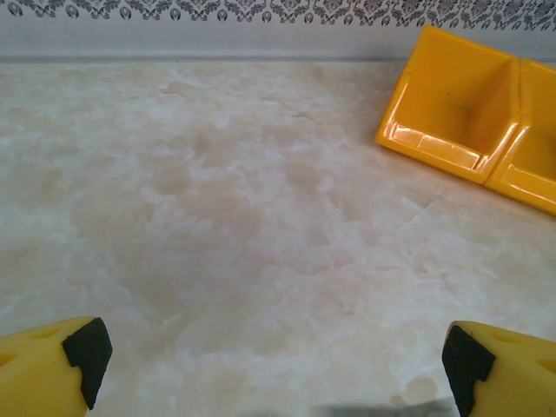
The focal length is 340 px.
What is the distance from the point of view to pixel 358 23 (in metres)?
0.485

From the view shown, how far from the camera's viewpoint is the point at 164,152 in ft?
1.157

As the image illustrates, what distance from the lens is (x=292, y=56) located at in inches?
19.69

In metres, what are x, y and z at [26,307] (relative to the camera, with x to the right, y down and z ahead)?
(-0.181, 0.071, 0.249)

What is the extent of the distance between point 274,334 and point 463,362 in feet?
0.627

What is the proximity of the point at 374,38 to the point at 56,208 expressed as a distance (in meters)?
0.479

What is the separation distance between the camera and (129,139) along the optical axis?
0.357 meters

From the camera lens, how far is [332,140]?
39.6cm

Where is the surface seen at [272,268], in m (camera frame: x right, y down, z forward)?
(0.000, 0.049, 0.293)

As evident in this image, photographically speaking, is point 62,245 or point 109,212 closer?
point 62,245

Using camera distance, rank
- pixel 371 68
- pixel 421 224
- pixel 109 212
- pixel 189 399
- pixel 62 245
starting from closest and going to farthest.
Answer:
pixel 189 399 < pixel 62 245 < pixel 109 212 < pixel 421 224 < pixel 371 68

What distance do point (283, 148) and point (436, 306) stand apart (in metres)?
0.217

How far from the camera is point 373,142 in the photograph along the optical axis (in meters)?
0.403

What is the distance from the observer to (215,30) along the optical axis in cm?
45.1

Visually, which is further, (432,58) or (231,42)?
(231,42)

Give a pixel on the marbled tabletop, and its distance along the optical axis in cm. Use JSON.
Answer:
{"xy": [217, 217], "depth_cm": 31.5}

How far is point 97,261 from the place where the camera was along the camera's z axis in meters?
0.277

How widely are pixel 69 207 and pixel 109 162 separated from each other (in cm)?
6.0
